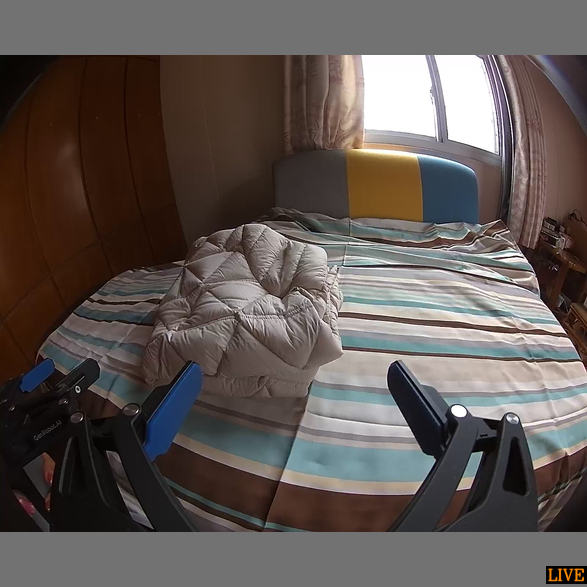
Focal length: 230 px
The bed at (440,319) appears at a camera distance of 37.6 cm.
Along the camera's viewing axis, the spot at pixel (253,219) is 152.4 cm out.
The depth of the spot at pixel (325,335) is 23.8 cm.
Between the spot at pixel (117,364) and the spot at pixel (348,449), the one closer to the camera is the spot at pixel (348,449).
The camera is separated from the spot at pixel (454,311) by 38.9 cm.
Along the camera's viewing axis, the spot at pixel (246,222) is 154.9 cm out.
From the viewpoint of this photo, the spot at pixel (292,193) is 106.7 cm away.
